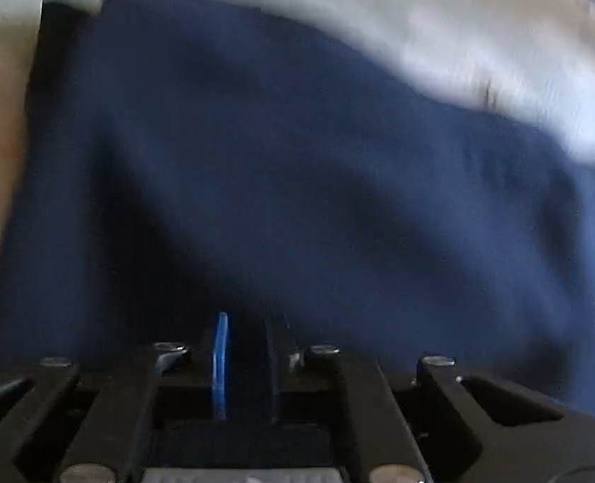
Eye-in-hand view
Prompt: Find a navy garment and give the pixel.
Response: [305, 175]

